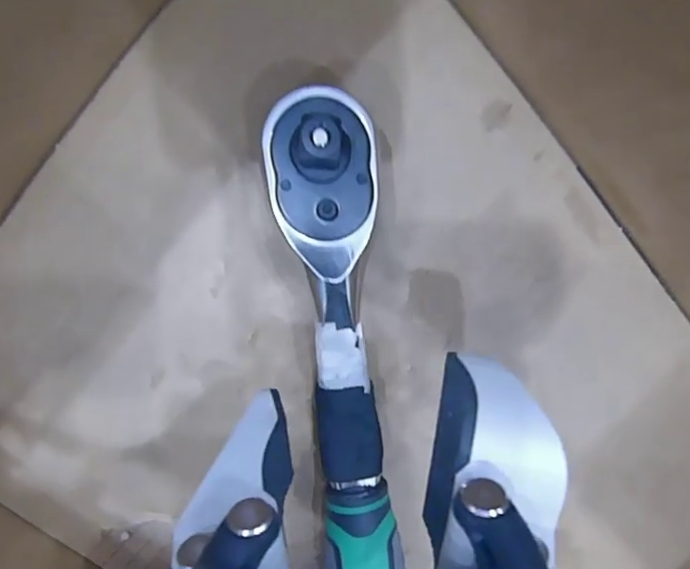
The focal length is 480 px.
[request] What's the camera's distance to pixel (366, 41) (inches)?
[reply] 6.0 inches
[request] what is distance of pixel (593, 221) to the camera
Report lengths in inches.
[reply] 6.3 inches
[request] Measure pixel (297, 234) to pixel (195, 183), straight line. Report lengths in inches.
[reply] 1.6 inches
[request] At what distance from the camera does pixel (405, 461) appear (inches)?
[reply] 6.7 inches
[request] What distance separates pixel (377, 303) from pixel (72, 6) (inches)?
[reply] 4.2 inches
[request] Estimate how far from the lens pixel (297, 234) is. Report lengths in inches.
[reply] 5.5 inches
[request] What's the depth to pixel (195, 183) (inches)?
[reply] 6.2 inches
